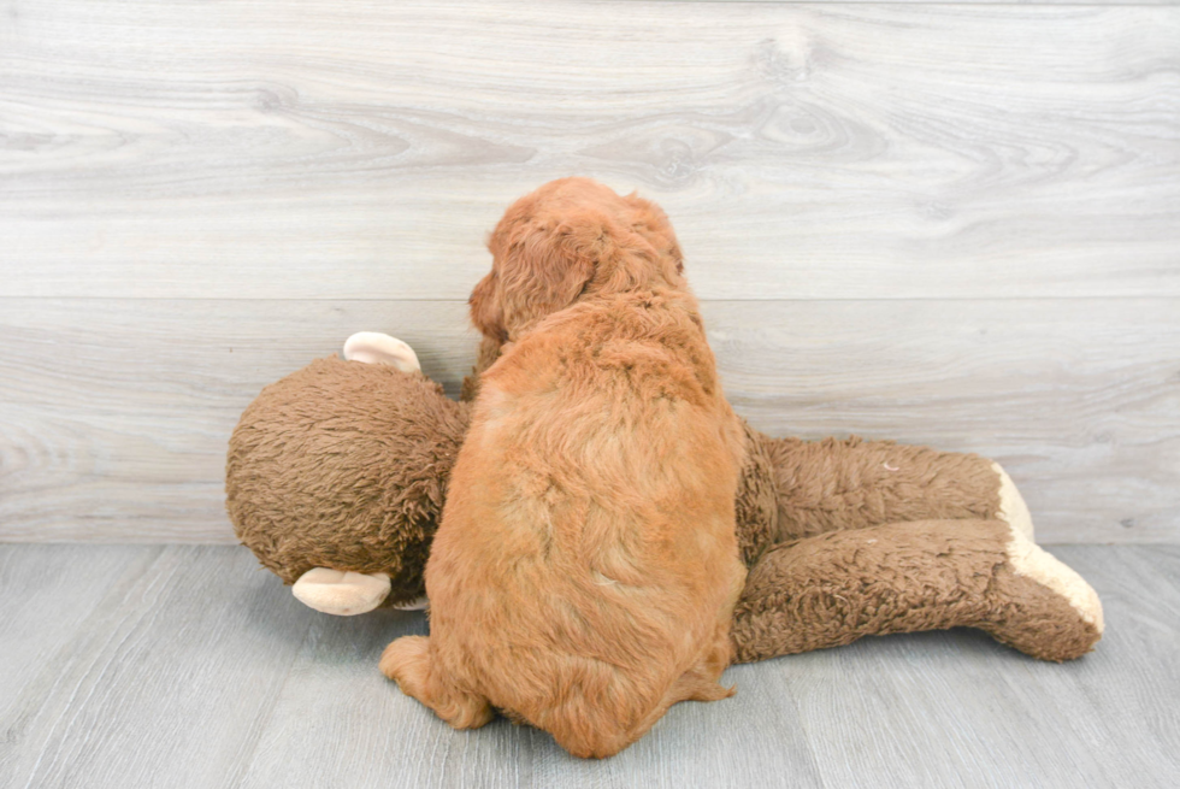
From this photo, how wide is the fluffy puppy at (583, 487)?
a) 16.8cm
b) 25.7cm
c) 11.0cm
a) 16.8cm
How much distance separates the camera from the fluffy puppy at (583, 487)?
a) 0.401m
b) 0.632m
b) 0.632m
